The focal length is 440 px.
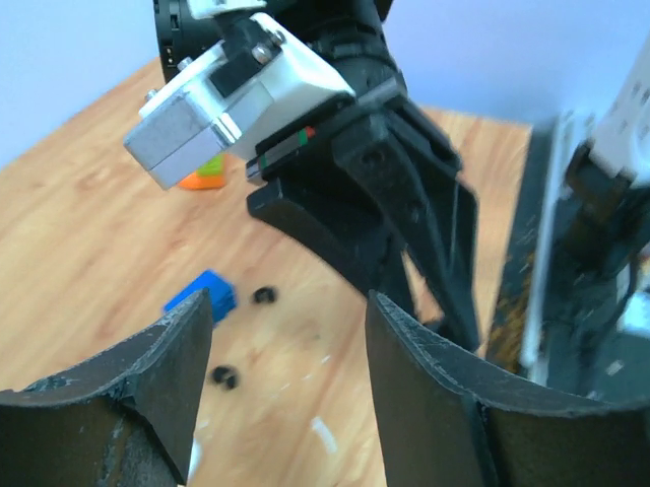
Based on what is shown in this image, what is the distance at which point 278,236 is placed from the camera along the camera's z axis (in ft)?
1.744

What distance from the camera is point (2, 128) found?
614mm

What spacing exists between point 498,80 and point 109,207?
61.5cm

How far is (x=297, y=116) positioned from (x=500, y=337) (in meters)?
0.373

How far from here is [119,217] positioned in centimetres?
55.2

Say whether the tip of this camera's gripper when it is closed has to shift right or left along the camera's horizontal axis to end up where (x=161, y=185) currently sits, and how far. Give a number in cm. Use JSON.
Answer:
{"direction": "left", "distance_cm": 4.5}

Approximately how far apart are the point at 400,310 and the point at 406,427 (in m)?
0.034

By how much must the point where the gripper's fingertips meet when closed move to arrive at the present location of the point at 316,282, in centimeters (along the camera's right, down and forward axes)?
(0.2, 2.4, 33.7)

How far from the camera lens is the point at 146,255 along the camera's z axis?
51.2cm

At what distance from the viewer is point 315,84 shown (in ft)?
0.531

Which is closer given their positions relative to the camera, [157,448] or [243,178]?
[157,448]

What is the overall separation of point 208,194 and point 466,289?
440 millimetres

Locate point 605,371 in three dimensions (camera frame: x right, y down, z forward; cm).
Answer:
(25.6, 11.8, 41.6)

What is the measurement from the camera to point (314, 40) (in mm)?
212

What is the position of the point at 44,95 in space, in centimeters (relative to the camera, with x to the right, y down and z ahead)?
(-44.6, -23.5, 66.3)

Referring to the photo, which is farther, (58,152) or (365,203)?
(58,152)

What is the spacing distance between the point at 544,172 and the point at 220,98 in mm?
592

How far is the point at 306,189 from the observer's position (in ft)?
0.637

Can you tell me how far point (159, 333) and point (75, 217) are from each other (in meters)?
0.540

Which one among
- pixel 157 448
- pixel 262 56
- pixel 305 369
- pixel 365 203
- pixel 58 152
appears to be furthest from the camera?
pixel 58 152

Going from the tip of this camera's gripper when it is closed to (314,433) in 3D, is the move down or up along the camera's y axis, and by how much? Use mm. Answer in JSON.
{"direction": "down", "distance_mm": 146}

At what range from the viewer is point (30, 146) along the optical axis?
660mm

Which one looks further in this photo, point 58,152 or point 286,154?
point 58,152

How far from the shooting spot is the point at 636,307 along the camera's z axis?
46.8 centimetres

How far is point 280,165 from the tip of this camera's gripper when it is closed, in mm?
61

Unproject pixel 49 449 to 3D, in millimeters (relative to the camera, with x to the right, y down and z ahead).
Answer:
(-33, 24, 49)

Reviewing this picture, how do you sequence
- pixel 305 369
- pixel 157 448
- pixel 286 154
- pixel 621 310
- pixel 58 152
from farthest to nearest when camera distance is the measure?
pixel 58 152 > pixel 621 310 > pixel 305 369 > pixel 286 154 > pixel 157 448
